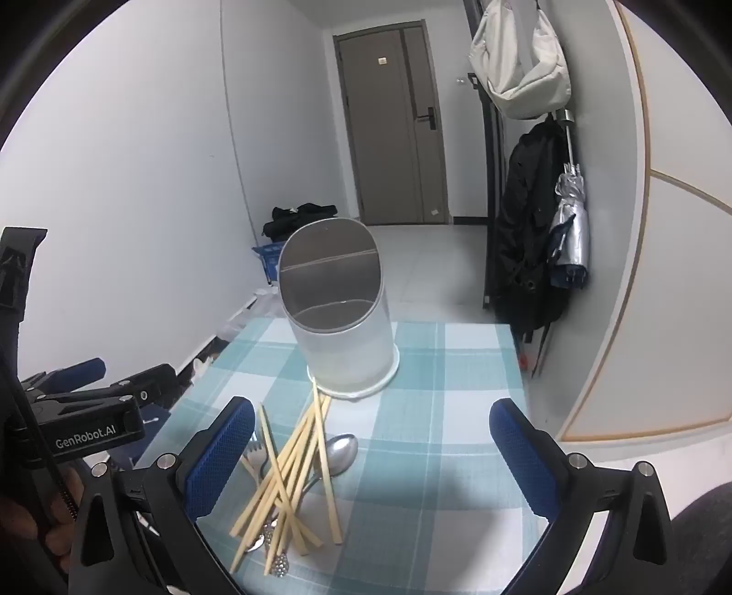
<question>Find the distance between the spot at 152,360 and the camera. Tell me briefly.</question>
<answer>Its depth is about 0.81 meters.</answer>
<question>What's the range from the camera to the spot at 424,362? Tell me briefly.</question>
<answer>Close to 0.35 meters.</answer>
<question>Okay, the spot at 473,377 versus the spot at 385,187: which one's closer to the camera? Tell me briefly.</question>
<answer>The spot at 473,377 is in front.</answer>
